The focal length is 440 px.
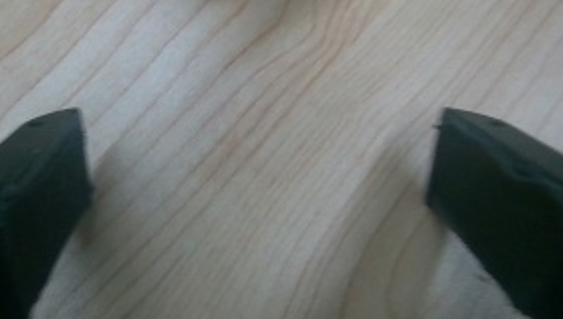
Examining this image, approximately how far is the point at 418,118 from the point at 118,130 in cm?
7.4

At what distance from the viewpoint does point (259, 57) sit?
11.2cm

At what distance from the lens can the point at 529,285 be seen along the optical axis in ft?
0.233

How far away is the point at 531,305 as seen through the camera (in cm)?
7.1

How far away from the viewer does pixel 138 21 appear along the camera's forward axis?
0.364ft

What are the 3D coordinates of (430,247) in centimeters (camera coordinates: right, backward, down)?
(3.3, -10.5, 2.0)

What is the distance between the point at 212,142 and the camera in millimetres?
105

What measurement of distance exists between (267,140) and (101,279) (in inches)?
1.95

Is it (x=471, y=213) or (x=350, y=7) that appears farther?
(x=350, y=7)

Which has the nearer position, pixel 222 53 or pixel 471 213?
pixel 471 213

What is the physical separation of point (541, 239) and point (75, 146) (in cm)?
7.8

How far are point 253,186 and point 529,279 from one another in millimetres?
55

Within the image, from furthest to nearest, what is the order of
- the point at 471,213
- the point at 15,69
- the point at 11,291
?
the point at 15,69, the point at 471,213, the point at 11,291

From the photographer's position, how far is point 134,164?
0.101m

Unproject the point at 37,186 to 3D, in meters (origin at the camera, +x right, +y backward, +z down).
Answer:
(-0.038, -0.064, 0.004)

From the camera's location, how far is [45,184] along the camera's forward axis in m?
0.067

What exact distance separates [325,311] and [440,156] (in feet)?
0.134

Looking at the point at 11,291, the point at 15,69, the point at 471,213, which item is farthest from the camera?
the point at 15,69

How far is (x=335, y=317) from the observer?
0.322 feet

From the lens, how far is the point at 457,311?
0.334ft

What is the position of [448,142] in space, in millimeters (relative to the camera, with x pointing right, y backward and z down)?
(31, -87, -3)

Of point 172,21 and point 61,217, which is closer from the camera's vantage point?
point 61,217

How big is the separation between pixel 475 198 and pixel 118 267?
0.073m
